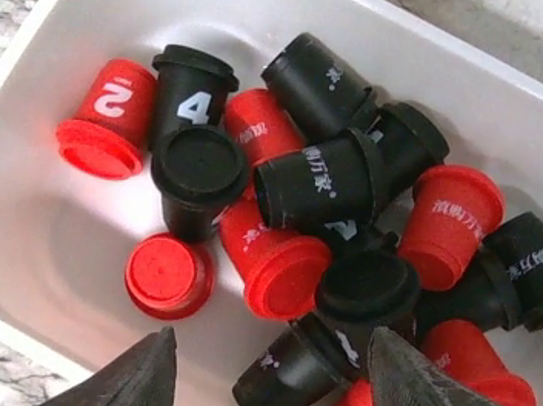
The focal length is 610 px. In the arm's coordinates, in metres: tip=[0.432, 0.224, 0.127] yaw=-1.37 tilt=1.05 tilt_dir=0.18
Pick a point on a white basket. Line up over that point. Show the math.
White basket: at (34, 237)
Where the gripper would land: (260, 359)
Gap right in the picture ≈ -0.095 m
Gap up in the picture ≈ 0.051 m
Picture right, in the arm's axes = (cos(yaw), sin(yaw)) = (cos(-1.37), sin(-1.37)) = (0.199, -0.980)
Picture up, in the arm's axes = (-sin(yaw), cos(yaw)) = (0.980, 0.199)
Move = gap right * picture right + gap up * picture up = -0.095 * (0.199, -0.980) + 0.051 * (0.980, 0.199) = (0.031, 0.103) m
Goal = tip + move = (0.432, 0.224) + (0.031, 0.103) = (0.463, 0.327) m
Length of the move = sqrt(0.031^2 + 0.103^2) = 0.108 m
Lined up already (within 0.02 m)? 0.108 >= 0.02, so no
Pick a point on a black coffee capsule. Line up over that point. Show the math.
Black coffee capsule: at (328, 99)
Where the gripper would land: (260, 359)
Gap right in the picture ≈ 0.026 m
Gap up in the picture ≈ 0.100 m
Picture right, in the arm's axes = (cos(yaw), sin(yaw)) = (cos(-1.37), sin(-1.37)) = (0.199, -0.980)
Picture up, in the arm's axes = (-sin(yaw), cos(yaw)) = (0.980, 0.199)
Move = gap right * picture right + gap up * picture up = 0.026 * (0.199, -0.980) + 0.100 * (0.980, 0.199) = (0.103, -0.006) m
Goal = tip + move = (0.432, 0.224) + (0.103, -0.006) = (0.535, 0.218) m
Length of the move = sqrt(0.103^2 + (-0.006)^2) = 0.103 m
Lined up already (within 0.02 m)? 0.103 >= 0.02, so no
